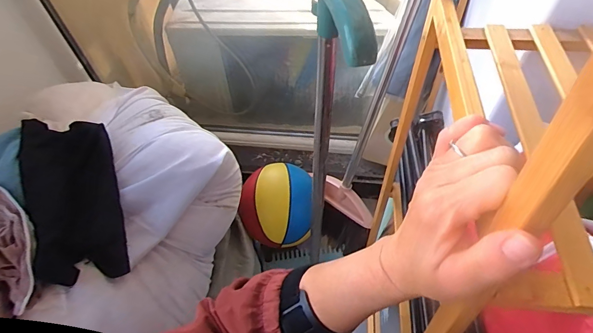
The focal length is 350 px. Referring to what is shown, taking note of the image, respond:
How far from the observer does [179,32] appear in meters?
1.024

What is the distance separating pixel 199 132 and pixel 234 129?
1.450 feet

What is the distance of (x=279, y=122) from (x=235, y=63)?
232 millimetres

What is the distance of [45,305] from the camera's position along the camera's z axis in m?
0.503

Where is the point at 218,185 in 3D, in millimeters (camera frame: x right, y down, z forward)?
(-145, 35, 655)

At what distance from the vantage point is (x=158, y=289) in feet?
1.935

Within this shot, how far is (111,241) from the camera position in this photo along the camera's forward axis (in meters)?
0.546

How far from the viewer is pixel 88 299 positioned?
20.58 inches

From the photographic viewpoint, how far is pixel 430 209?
0.646ft

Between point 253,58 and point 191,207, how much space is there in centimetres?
57.6

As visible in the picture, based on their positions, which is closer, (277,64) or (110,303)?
(110,303)

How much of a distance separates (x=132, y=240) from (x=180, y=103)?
747 millimetres

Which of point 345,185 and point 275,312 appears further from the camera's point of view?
point 345,185

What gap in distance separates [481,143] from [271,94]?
37.17 inches

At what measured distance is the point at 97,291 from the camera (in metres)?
0.526

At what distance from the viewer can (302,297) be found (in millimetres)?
283

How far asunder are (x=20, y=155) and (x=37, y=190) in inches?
2.69

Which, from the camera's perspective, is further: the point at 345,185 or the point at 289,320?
the point at 345,185

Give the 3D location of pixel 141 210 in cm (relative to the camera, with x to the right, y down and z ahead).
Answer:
(-26.5, 7.5, 60.0)

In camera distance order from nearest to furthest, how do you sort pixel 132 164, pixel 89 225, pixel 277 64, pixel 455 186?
pixel 455 186 → pixel 89 225 → pixel 132 164 → pixel 277 64

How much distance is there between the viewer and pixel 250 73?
107.5cm

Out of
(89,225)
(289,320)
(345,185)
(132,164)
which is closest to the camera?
(289,320)

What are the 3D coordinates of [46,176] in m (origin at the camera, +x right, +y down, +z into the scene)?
(-0.389, 0.015, 0.546)
